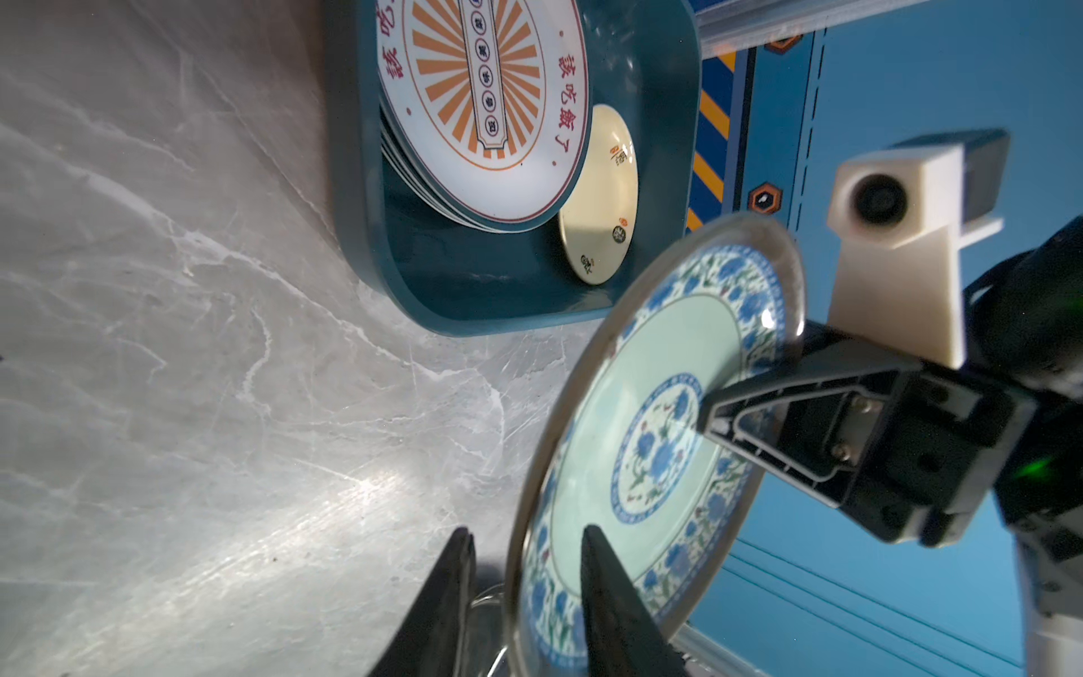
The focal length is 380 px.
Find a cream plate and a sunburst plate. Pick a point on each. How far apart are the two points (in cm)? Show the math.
Cream plate: pixel (603, 194), depth ~ 39.1 cm
Sunburst plate: pixel (487, 106), depth ~ 23.5 cm
Gap across the image ~ 10.3 cm
Depth gap = 39.1 - 23.5 = 15.6 cm
Straight-line distance = sqrt(gap across the image**2 + depth gap**2) = sqrt(10.3**2 + 15.6**2) = 18.7 cm
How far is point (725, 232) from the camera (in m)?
0.098
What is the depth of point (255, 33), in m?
0.168
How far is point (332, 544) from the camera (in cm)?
23.1
